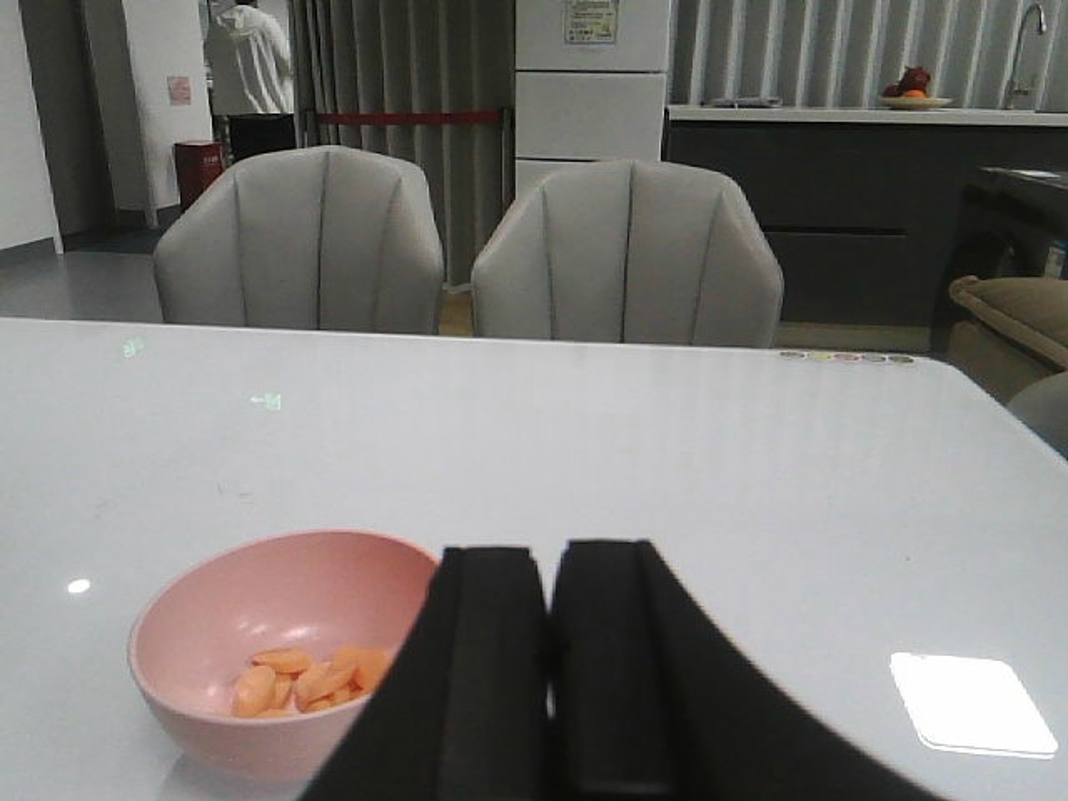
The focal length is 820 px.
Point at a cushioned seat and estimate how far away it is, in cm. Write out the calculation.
Position in the image: (317, 237)
Edges: (168, 230), (440, 242)
Size in the image = √((440 − 168)² + (242 − 230)²) = 272 px
Actual size ≈ 44.2 cm
Distance = focal length × actual size / size in the image = 820 × 44.2 / 272 = 133.2 cm
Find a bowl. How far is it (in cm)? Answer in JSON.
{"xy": [312, 591], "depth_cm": 41.3}
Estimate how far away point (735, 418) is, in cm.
72.4
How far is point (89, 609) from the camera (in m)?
0.451
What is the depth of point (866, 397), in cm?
77.5
